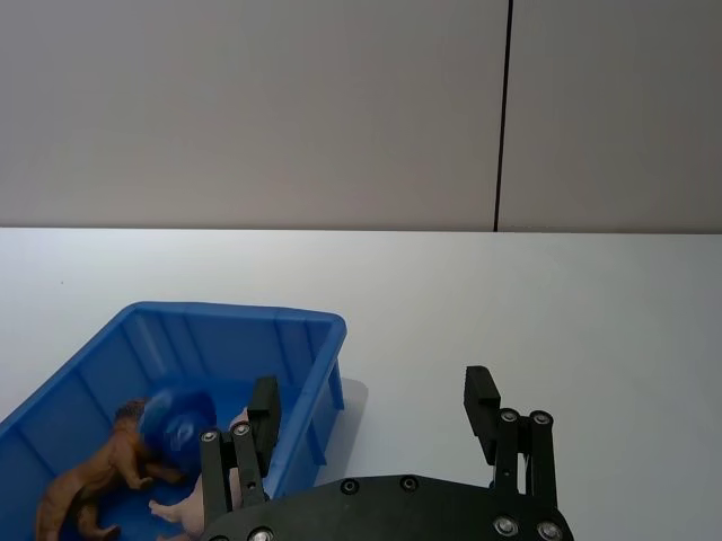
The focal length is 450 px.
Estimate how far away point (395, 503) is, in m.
0.11
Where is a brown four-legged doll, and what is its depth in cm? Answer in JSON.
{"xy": [95, 480], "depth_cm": 26.6}
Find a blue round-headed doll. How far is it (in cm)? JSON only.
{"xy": [168, 423], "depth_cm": 27.6}
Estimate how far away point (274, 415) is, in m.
0.16
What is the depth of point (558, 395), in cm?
32.1
